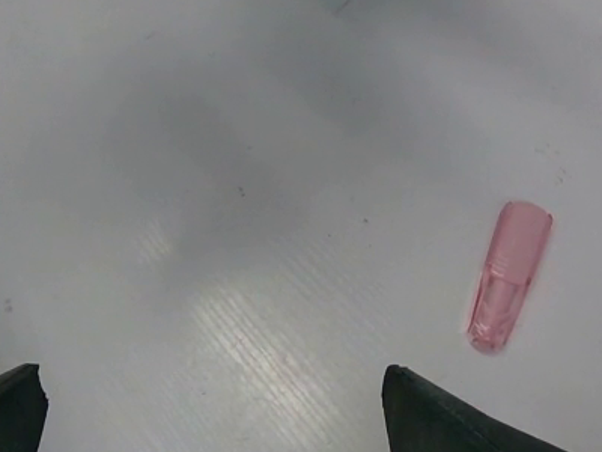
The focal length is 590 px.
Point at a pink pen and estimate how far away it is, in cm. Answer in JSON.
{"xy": [524, 226], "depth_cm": 32.1}
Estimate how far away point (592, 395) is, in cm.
29.8
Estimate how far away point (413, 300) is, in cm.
32.8
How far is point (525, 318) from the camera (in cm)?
31.6
